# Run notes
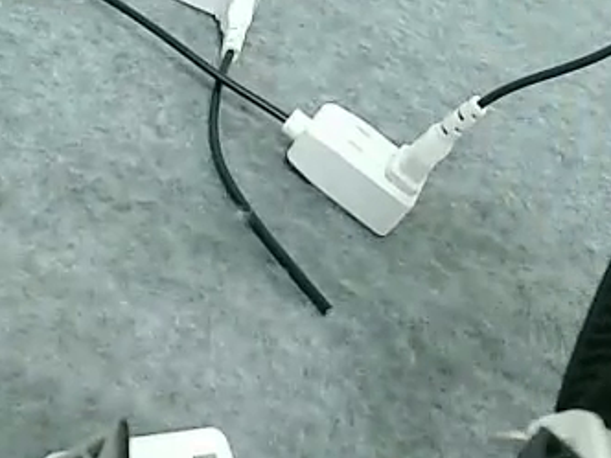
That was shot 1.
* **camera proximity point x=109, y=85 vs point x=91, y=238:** point x=91, y=238
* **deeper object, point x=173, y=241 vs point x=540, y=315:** point x=540, y=315
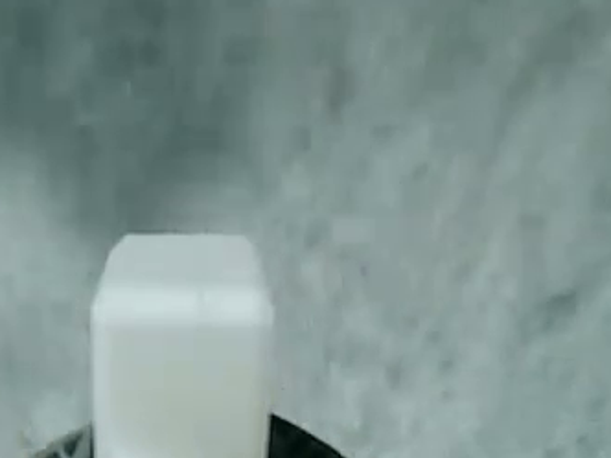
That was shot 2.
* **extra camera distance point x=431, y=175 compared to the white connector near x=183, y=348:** 3.3in
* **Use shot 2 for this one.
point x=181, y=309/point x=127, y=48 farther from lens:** point x=127, y=48
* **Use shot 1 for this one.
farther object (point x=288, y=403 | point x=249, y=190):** point x=249, y=190
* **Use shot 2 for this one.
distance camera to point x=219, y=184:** 7.0in
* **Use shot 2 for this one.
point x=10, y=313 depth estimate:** 7.1in
